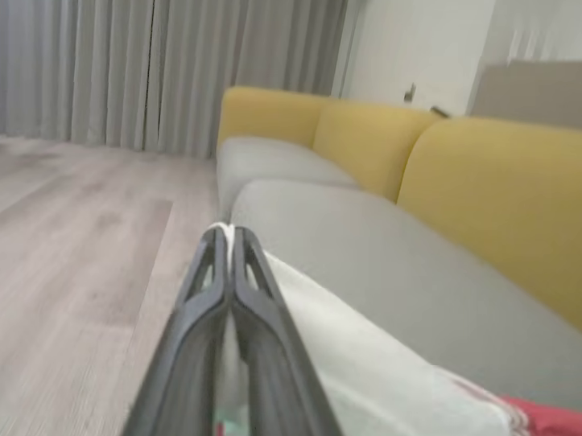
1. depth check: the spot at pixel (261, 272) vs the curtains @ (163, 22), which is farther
the curtains @ (163, 22)
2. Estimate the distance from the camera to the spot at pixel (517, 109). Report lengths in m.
approx. 1.49 meters
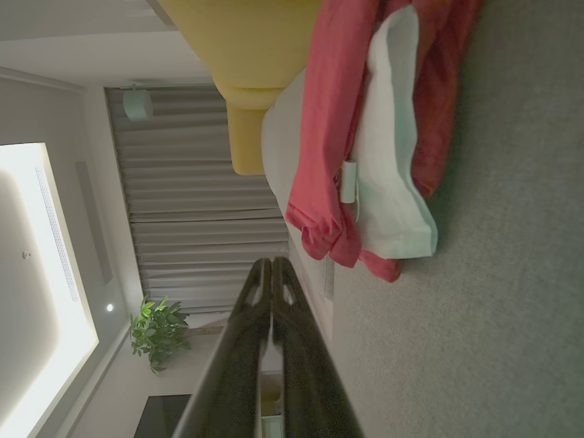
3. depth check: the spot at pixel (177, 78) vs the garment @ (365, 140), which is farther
the spot at pixel (177, 78)
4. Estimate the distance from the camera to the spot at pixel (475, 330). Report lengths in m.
approx. 0.15 meters
